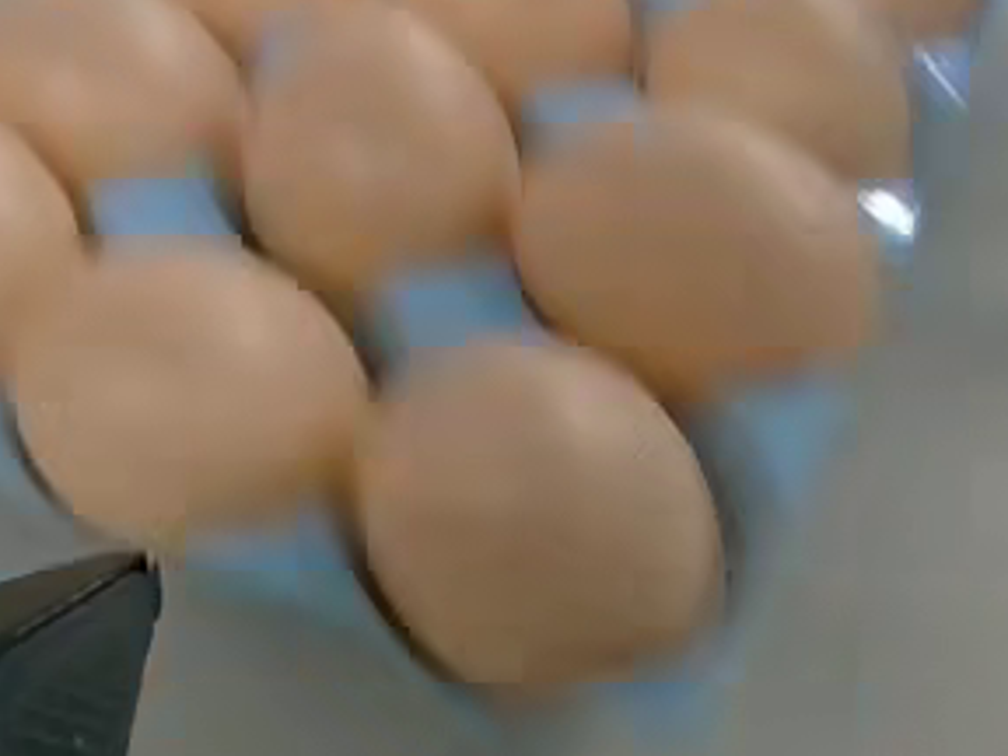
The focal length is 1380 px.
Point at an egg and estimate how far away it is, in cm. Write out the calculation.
Pixel: (533, 512)
Opposite edges: (364, 561), (697, 466)
Size in pixels = √((697 - 364)² + (561 - 466)²) = 346 px
True size ≈ 3.9 cm
Distance = focal length · true size / size in pixels = 1380 · 3.9 / 346 = 15.6 cm
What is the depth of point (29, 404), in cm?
16.4
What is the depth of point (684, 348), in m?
0.170
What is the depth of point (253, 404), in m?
0.158
